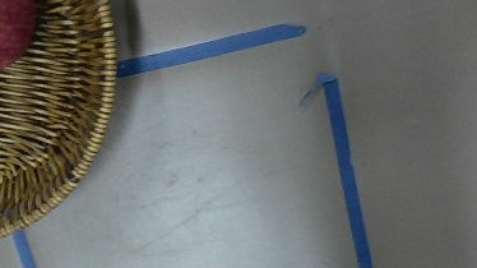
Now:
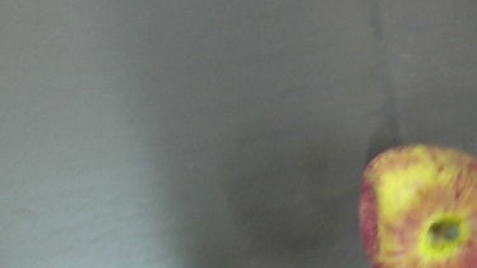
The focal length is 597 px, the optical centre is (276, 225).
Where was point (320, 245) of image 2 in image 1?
out of view
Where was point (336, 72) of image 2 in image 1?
out of view
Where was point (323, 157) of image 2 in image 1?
out of view
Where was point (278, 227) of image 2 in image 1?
out of view
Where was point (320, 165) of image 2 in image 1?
out of view
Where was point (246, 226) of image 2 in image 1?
out of view
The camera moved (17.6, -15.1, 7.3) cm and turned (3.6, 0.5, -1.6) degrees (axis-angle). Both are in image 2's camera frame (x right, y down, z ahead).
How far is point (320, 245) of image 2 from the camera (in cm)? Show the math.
Same point in image 1: out of view, so can't triangulate
Depth ≈ 30.3 cm
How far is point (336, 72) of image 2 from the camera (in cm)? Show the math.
Same point in image 1: out of view, so can't triangulate
Depth ≈ 28.4 cm
